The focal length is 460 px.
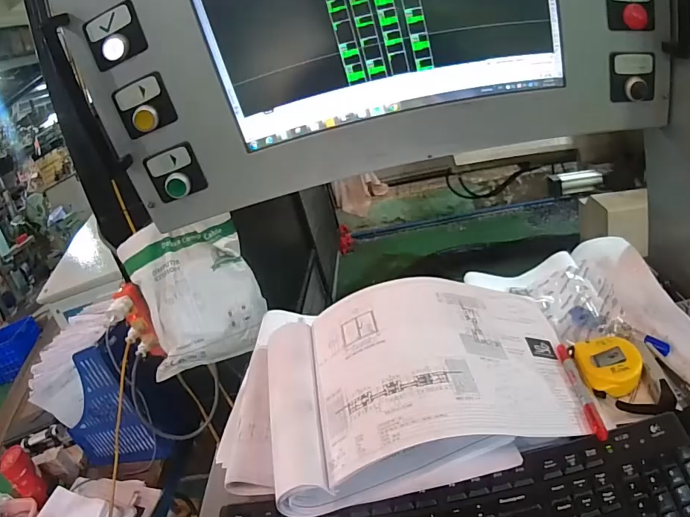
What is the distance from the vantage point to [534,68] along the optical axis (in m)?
0.43

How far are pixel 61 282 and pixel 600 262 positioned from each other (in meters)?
2.07

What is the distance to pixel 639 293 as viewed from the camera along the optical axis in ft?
1.51

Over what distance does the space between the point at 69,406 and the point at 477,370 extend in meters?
0.94

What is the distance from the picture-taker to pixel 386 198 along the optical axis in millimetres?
4059

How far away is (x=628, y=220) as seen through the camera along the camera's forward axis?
4.082 ft

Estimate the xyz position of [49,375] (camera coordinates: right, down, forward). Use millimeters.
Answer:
(-643, 219, 816)

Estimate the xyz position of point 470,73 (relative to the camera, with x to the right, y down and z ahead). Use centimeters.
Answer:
(12.2, -19.4, 43.2)

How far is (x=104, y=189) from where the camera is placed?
76.6 centimetres

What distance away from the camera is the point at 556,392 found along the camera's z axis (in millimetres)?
373

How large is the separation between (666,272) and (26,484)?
4.495 feet

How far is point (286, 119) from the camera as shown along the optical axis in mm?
462

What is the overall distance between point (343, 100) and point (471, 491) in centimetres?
38.6

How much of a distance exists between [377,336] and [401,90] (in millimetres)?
247

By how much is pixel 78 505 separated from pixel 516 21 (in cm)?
114.3

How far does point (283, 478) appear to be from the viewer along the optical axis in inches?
12.92

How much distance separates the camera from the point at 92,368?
855 mm

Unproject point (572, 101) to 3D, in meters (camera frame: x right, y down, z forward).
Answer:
(0.241, -0.184, 0.441)

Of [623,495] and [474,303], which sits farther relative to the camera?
[474,303]
